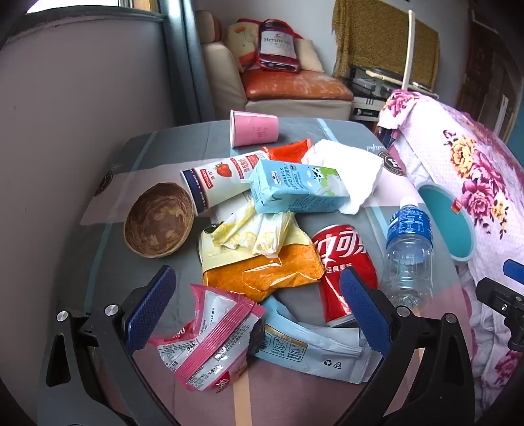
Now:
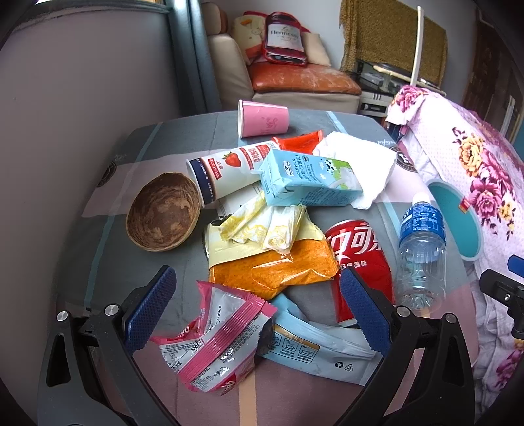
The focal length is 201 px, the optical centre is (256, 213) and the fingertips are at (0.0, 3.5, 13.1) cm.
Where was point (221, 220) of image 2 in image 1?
[213, 227]
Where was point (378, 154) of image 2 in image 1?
[365, 160]
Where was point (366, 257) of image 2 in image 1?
[351, 259]
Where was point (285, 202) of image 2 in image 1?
[273, 209]
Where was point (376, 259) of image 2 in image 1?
[361, 261]
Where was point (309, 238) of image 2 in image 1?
[296, 243]
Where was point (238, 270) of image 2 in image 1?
[230, 274]
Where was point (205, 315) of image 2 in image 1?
[199, 316]
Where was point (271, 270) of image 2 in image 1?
[261, 274]
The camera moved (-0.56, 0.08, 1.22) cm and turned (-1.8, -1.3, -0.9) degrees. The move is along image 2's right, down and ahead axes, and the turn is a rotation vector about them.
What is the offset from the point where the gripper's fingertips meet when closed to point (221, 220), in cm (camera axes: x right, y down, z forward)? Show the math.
Match in image 1: (213, 227)
Lens distortion: small
With the camera's turn undone = (213, 227) rotated by (1.8, 1.3, 0.9) degrees = (218, 220)
Shift in x = 218 - 221 = -3 px, too small to triangulate
Depth by eye ≈ 22.2 cm
Right of the camera = (x - centre x) · depth / focal length = (221 - 256) · 22.2 / 201 = -3.9 cm
Down from the camera = (y - centre y) · depth / focal length = (220 - 213) · 22.2 / 201 = 0.8 cm
Offset = (right, down, depth) - fingertips = (-3.9, 0.8, 22.2) - (0.0, 3.5, 13.1) = (-3.9, -2.7, 9.1) cm
Would the fingertips close on that exact spot? no
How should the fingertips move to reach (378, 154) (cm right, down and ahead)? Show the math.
Match in image 1: (365, 160)
Lens distortion: too large to triangulate
Depth by eye ≈ 23.2 cm
Right of the camera ≈ 16.8 cm
Down from the camera ≈ -8.1 cm
Offset = (right, down, depth) - fingertips = (16.8, -8.1, 23.2) - (0.0, 3.5, 13.1) = (16.8, -11.6, 10.1) cm
Would the fingertips close on that exact spot? no
